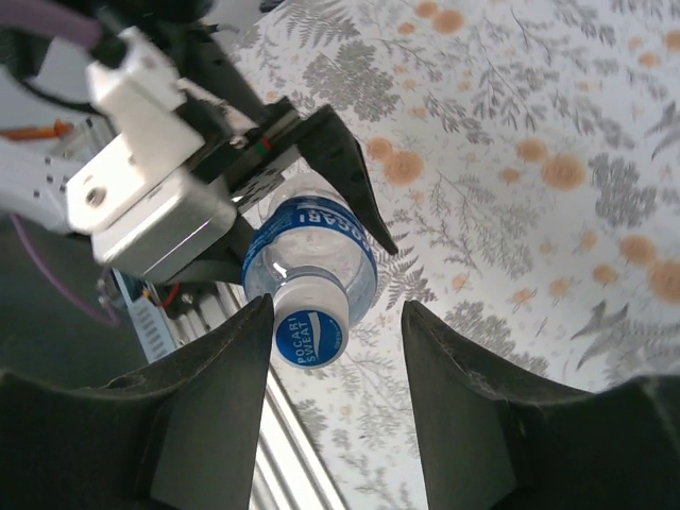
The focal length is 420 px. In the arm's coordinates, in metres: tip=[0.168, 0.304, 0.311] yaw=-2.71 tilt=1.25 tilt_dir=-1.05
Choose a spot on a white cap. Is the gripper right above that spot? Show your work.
White cap: at (309, 332)
Where the gripper would land: (337, 307)
Gap right in the image ≈ -0.010 m
Gap up in the image ≈ -0.008 m
Image right, in the arm's axes = (cos(yaw), sin(yaw)) = (cos(-2.71), sin(-2.71)) = (-0.908, -0.418)
Image up, in the arm's axes = (-sin(yaw), cos(yaw)) = (0.418, -0.908)
Move = gap right × image right + gap up × image up = -0.010 × (-0.908, -0.418) + (-0.008) × (0.418, -0.908) = (0.006, 0.011) m
New position = tip + move = (0.168, 0.304) + (0.006, 0.011) = (0.174, 0.315) m
Distance to move = √(0.006² + 0.011²) = 0.013 m
Lined up (within 0.02 m)? 0.013 < 0.02, so yes
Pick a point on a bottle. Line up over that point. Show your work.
Bottle: at (319, 250)
Where the gripper would land: (337, 307)
Gap right in the image ≈ -0.014 m
Gap up in the image ≈ 0.030 m
Image right, in the arm's axes = (cos(yaw), sin(yaw)) = (cos(-2.71), sin(-2.71)) = (-0.908, -0.418)
Image up, in the arm's axes = (-sin(yaw), cos(yaw)) = (0.418, -0.908)
Move = gap right × image right + gap up × image up = -0.014 × (-0.908, -0.418) + 0.030 × (0.418, -0.908) = (0.025, -0.021) m
New position = tip + move = (0.168, 0.304) + (0.025, -0.021) = (0.193, 0.283) m
Distance to move = √(0.025² + (-0.021)²) = 0.033 m
Already lined up (within 0.02 m)? 0.033 ≥ 0.02, so no
